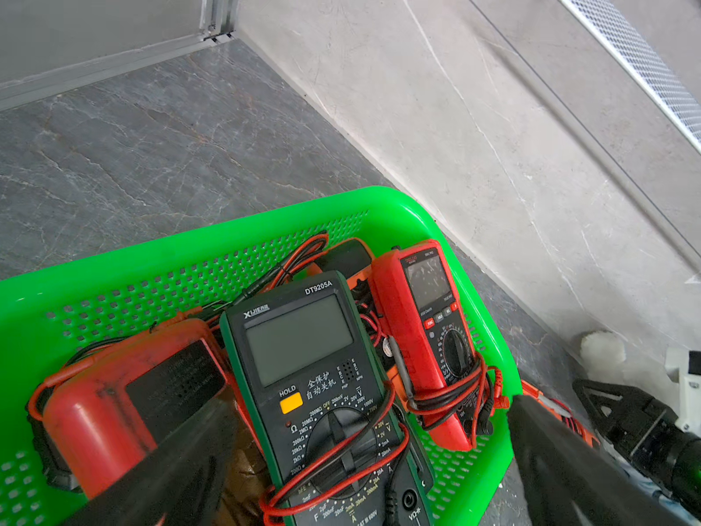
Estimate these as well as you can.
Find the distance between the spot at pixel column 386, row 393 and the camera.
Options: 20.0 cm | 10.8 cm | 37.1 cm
20.0 cm
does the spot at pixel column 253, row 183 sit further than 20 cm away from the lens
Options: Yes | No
Yes
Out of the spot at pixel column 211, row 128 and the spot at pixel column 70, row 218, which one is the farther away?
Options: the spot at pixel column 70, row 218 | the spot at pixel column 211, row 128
the spot at pixel column 211, row 128
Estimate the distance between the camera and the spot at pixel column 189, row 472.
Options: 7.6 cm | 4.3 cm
7.6 cm
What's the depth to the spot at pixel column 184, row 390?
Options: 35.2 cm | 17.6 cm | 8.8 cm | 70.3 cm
17.6 cm
